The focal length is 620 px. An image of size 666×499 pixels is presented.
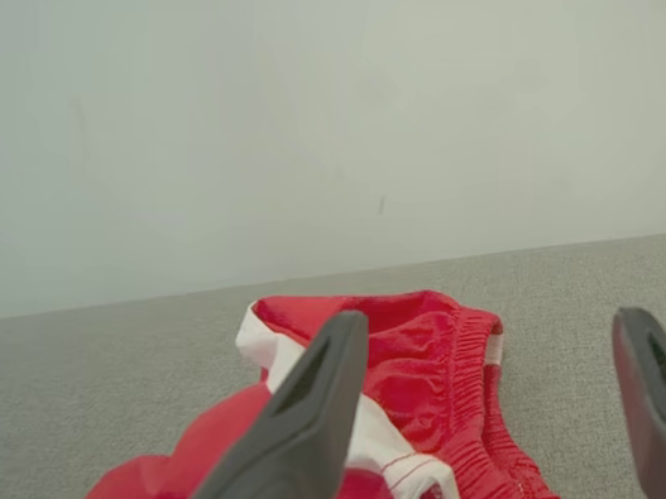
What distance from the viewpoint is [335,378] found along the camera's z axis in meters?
0.10

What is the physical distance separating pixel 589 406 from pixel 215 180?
504 millimetres

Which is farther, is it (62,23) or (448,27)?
(62,23)

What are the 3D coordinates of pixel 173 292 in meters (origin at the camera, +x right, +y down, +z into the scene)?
(-0.167, 0.050, 0.756)

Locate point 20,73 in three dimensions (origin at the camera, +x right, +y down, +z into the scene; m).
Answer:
(-0.287, -0.164, 0.707)

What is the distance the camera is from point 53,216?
0.76 metres

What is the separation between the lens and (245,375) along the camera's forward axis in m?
0.37

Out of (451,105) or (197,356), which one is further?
(451,105)

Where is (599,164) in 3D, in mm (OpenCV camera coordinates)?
(252, -85, 565)

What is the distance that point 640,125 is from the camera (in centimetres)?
54.1

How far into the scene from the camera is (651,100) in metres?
0.53

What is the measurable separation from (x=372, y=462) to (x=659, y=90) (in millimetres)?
494

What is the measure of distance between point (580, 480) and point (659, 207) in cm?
42.3

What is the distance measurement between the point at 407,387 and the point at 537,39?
0.40 meters

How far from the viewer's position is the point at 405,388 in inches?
10.60

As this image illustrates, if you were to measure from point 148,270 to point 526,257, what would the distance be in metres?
0.46

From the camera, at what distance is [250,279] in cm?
72.2

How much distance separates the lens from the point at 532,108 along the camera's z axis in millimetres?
567

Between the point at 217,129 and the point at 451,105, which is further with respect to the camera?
the point at 217,129

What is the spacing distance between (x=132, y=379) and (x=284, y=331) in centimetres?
15.3

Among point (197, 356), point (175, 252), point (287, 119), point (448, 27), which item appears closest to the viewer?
point (197, 356)

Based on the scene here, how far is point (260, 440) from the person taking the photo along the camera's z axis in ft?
0.28

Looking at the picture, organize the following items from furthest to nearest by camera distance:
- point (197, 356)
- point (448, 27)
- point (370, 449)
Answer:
point (448, 27), point (197, 356), point (370, 449)
